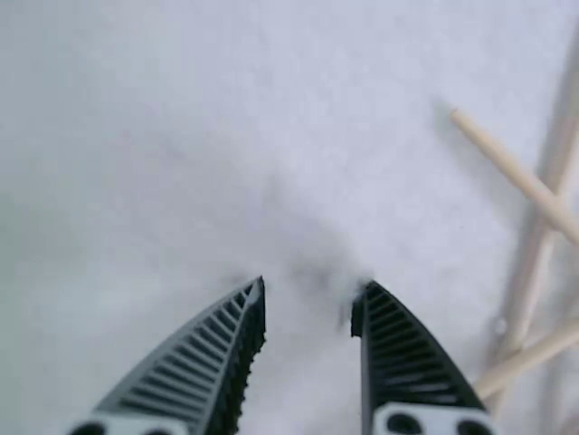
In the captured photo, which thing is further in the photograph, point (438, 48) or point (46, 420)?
point (46, 420)

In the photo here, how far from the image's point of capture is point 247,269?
0.428ft

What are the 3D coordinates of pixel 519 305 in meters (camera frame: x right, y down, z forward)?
(0.074, 0.028, 0.133)

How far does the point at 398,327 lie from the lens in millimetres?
104

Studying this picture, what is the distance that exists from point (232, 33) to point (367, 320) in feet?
0.283

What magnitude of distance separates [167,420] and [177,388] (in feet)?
0.036

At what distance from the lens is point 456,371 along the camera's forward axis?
0.086 meters

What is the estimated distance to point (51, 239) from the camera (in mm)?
128

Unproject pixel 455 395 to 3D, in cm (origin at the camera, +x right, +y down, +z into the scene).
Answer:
(3.3, 3.5, 8.1)

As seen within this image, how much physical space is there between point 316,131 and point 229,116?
0.026 metres

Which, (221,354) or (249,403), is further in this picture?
(249,403)

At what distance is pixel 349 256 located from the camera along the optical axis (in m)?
0.129

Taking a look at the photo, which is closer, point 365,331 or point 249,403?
point 365,331

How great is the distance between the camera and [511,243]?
0.421 feet

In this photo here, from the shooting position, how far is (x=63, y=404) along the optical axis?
14.3 cm

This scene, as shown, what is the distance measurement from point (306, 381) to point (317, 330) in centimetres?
2.0

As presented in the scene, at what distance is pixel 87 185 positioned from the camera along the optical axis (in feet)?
0.406

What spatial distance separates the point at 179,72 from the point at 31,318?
9.4 cm

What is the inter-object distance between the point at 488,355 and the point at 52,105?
15.8 cm

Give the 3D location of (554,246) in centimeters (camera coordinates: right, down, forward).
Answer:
(8.3, 0.9, 12.8)

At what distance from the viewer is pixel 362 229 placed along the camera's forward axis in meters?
0.127
